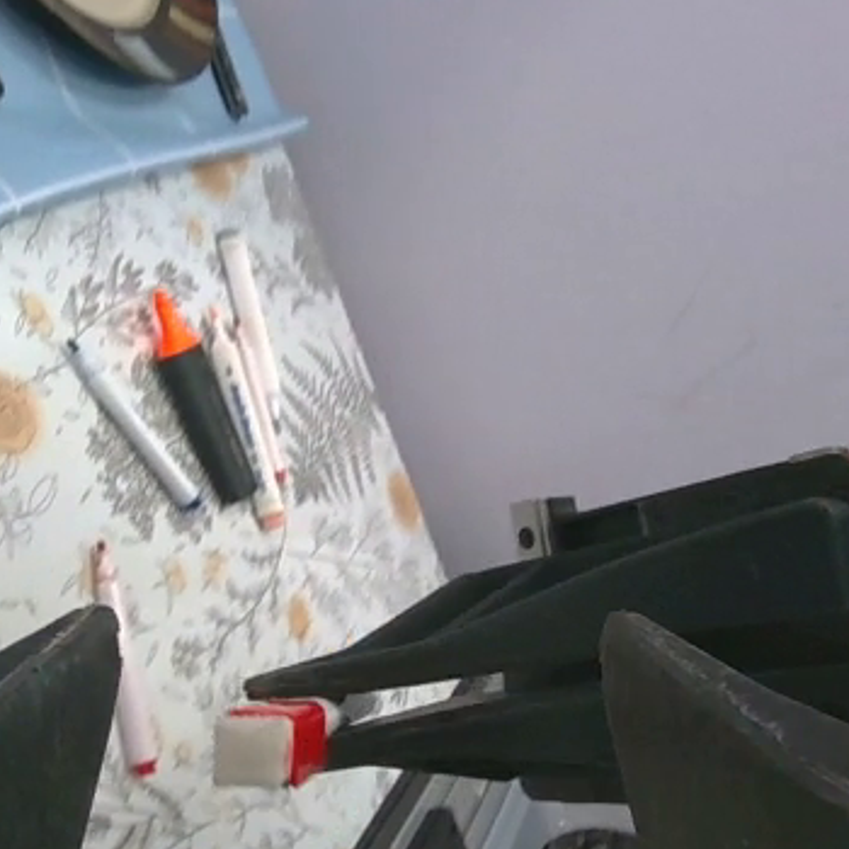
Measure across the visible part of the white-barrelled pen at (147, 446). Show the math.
True size: about 8.7 cm
Endpoints: (66, 342), (196, 508)
Size in pixels = sqrt((196 - 66)^2 + (508 - 342)^2) = 211 px
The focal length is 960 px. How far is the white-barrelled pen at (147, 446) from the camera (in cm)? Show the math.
Depth = focal length * true size / size in pixels = 960 * 8.7 / 211 = 39.6 cm
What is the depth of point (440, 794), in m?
0.543
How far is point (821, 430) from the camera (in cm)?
58.7
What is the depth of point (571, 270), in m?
0.612
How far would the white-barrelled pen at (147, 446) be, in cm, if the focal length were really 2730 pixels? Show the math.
Depth = focal length * true size / size in pixels = 2730 * 8.7 / 211 = 112.6 cm
